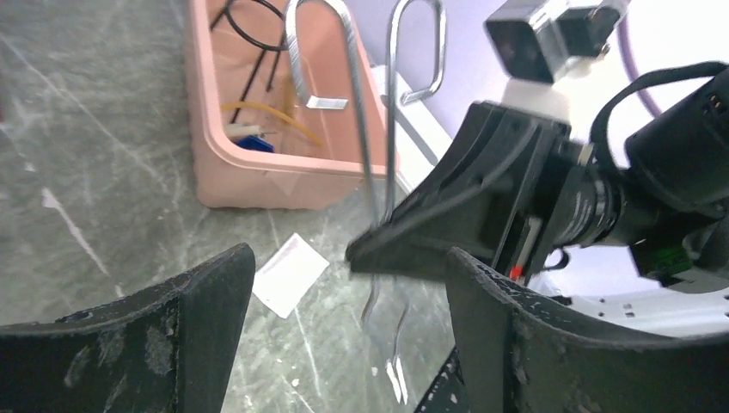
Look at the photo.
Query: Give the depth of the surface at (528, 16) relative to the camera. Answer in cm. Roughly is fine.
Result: 18 centimeters
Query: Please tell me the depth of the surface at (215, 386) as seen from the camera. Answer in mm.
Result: 110 millimeters
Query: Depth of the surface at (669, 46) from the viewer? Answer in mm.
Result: 536 millimeters
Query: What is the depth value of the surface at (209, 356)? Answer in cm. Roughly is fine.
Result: 11 centimeters
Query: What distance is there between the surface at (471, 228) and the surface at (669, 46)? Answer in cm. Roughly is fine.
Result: 56 centimeters
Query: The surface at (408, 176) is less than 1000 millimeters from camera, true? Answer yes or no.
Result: yes
